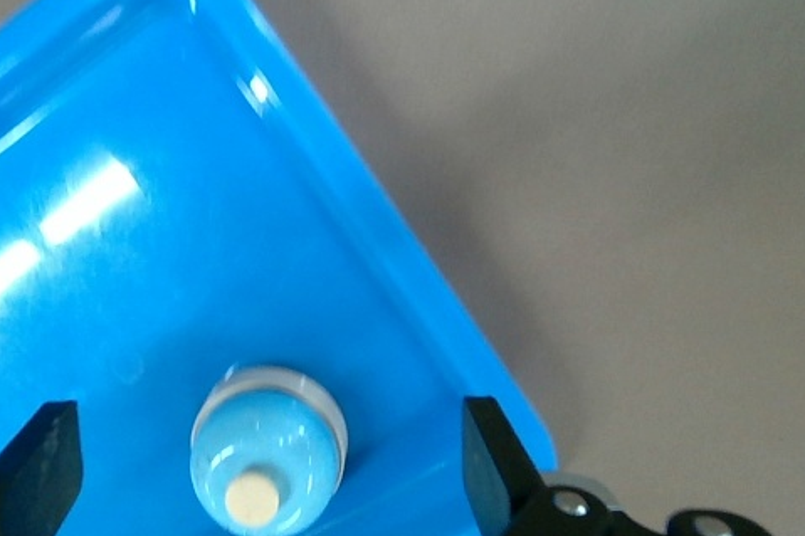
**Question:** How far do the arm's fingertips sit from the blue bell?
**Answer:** The straight-line distance between the gripper tips and the blue bell is 9.0 cm.

